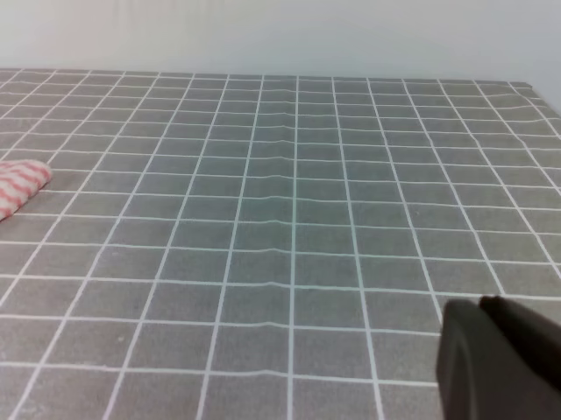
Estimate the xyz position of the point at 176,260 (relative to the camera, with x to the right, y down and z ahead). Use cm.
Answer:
(-6.8, 2.5, 38.4)

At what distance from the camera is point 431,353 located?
1.023ft

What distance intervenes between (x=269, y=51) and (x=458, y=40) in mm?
246

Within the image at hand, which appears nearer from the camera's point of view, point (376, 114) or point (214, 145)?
point (214, 145)

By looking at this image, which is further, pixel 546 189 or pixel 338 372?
pixel 546 189

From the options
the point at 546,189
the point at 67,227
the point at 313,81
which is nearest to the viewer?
the point at 67,227

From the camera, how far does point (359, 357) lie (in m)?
0.308

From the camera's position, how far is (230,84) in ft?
2.301

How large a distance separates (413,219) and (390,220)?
0.019m

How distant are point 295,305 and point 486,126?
14.67 inches

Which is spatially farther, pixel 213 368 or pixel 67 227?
pixel 67 227

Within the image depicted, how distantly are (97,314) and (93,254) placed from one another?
0.218ft

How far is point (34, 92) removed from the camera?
0.662 m

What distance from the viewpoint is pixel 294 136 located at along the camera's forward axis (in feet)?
1.861

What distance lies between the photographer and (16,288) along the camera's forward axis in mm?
356

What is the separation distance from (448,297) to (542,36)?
49.8 cm

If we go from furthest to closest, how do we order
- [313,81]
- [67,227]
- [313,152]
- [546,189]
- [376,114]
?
[313,81]
[376,114]
[313,152]
[546,189]
[67,227]

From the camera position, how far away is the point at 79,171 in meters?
0.493

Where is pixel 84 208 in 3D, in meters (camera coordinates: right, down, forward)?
(-0.153, -0.013, 0.439)

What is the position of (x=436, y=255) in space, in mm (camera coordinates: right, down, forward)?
(121, 22, 393)

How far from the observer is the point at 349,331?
326 mm

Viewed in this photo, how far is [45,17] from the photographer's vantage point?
705mm

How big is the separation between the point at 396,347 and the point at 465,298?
0.071 m
